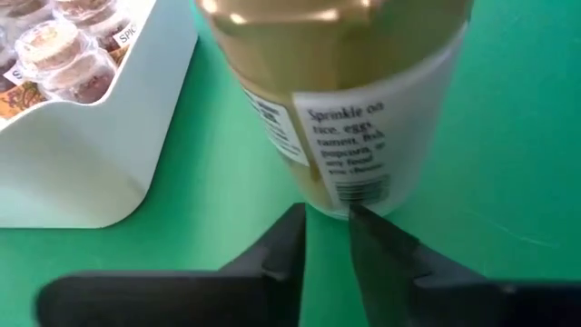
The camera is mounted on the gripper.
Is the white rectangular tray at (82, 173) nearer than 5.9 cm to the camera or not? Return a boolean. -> False
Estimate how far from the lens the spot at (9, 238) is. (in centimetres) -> ~15.9 cm
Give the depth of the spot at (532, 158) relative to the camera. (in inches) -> ~6.3 in
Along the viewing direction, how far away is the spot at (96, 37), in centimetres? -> ~17.6 cm
